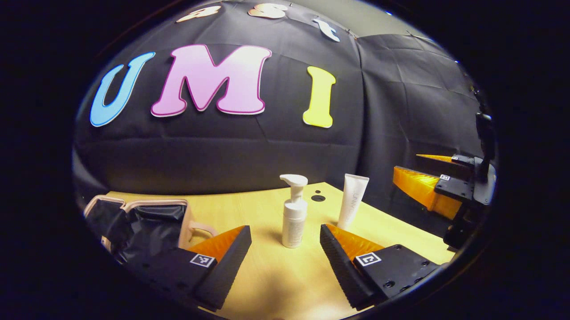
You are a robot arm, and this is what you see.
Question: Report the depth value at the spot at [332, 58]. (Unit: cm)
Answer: 49.3

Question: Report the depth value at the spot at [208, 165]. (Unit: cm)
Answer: 42.8

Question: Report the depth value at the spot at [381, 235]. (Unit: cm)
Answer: 30.6

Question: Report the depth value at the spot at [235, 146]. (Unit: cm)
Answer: 44.4

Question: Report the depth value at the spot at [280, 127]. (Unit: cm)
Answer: 49.1

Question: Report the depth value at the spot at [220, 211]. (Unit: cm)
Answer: 39.8

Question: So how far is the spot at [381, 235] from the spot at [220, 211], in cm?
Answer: 50.3

